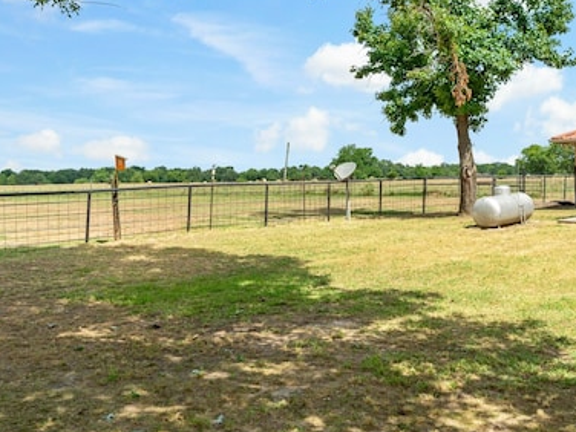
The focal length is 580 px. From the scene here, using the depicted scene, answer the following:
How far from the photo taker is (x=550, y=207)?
2241cm

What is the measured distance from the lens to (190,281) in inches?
345

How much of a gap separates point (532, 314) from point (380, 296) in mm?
1884

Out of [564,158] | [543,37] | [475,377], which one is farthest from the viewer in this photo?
[564,158]

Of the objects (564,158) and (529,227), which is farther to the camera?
(564,158)

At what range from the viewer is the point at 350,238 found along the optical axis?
13.7m

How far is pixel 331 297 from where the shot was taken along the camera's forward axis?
7.43m

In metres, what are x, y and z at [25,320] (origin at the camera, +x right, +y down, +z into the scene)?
(-2.85, 1.13, 6.66)

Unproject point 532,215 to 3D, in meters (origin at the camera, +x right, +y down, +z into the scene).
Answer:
(7.44, -0.02, 17.28)

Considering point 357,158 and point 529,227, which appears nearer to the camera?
point 529,227

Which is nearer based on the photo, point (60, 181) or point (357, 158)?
point (60, 181)

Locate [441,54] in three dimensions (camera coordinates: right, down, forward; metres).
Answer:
(4.83, -5.06, 17.75)

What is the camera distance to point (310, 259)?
10.6 meters

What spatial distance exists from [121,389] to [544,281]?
6080mm

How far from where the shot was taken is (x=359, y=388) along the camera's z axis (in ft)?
14.2

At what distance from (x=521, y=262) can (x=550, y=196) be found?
22977 millimetres

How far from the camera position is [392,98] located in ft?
65.2

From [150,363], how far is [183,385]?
2.11ft

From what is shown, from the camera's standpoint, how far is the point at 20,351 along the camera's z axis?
5.54 m

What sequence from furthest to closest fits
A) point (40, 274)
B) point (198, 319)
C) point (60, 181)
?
point (60, 181) > point (40, 274) > point (198, 319)

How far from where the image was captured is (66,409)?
413 cm

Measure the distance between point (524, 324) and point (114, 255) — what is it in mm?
8064

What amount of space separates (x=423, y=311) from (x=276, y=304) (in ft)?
5.81
